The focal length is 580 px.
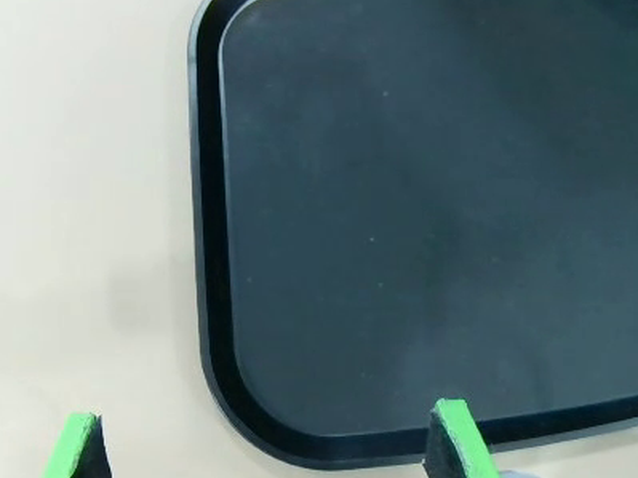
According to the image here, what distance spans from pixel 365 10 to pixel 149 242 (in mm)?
170

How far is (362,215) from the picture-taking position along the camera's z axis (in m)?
0.277

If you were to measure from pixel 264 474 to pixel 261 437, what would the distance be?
0.98 inches

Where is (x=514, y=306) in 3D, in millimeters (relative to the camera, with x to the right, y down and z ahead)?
(96, 32, 271)

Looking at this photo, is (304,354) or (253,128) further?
(253,128)

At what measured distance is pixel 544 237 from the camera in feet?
0.915

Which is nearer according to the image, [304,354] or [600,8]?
[304,354]

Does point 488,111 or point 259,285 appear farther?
point 488,111

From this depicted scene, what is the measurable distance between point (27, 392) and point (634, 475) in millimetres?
319

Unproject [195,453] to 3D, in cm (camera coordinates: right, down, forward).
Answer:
(-5.7, 10.1, 25.5)

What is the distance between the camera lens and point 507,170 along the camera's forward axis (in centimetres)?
28.5

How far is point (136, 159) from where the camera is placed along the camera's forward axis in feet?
0.928

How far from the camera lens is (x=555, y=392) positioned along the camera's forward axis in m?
0.263

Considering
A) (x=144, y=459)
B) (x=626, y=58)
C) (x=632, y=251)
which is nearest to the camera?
(x=144, y=459)

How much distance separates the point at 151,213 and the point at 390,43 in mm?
154

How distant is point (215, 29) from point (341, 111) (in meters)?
0.080

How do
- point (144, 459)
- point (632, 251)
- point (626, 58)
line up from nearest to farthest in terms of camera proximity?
point (144, 459) < point (632, 251) < point (626, 58)

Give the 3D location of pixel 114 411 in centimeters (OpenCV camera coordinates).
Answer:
(-9.8, 8.3, 25.7)

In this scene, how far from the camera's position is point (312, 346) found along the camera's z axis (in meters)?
0.264

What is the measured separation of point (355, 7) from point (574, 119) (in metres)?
0.134

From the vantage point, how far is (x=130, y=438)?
255 millimetres

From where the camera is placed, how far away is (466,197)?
28.1cm

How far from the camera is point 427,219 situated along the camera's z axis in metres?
0.278
